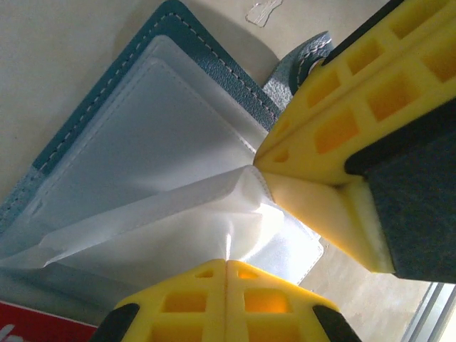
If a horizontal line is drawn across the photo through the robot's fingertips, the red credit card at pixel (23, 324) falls below it.
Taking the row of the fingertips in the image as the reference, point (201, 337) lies below it.
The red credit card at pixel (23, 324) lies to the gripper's left.
